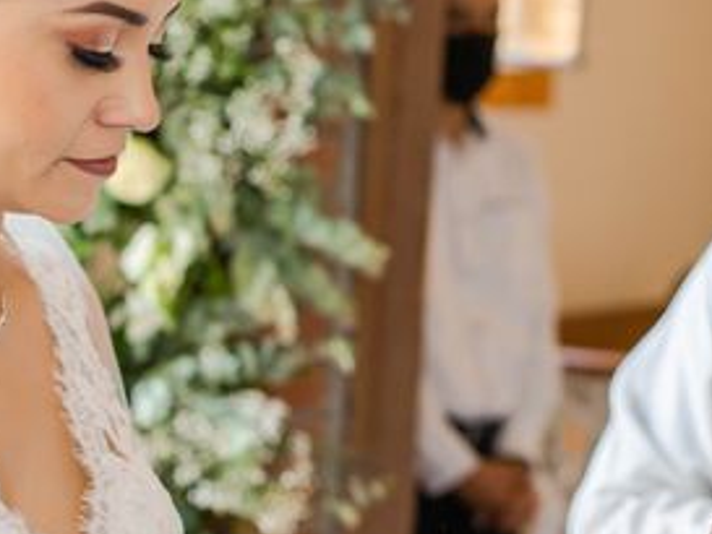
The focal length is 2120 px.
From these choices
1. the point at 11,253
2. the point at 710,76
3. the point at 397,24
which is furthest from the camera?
the point at 710,76

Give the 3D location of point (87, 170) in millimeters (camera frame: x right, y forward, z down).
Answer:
(-214, 1699, -77)

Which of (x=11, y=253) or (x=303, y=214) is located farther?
(x=303, y=214)

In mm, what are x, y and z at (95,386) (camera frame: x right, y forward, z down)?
(-235, 1909, 108)

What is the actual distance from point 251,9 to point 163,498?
4.02 feet

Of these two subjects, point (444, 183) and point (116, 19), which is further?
point (444, 183)

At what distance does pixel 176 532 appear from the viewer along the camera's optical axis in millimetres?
1876

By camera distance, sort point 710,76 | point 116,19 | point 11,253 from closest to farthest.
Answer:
1. point 116,19
2. point 11,253
3. point 710,76

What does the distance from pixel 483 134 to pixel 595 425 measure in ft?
5.08

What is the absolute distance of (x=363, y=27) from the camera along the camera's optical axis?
3043 millimetres

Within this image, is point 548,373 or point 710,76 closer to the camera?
point 548,373

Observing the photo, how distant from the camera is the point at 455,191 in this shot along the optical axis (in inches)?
177

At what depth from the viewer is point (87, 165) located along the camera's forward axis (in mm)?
1697

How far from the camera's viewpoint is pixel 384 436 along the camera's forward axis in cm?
366

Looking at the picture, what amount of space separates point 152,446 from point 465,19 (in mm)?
1666

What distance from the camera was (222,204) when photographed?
117 inches

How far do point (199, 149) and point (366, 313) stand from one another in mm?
745

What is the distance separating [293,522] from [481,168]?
1610 millimetres

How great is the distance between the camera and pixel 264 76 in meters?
3.03

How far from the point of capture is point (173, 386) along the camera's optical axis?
300cm

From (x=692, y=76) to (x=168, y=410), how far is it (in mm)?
5353

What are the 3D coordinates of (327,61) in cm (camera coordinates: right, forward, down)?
(-5, 340, -33)

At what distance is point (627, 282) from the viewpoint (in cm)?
774
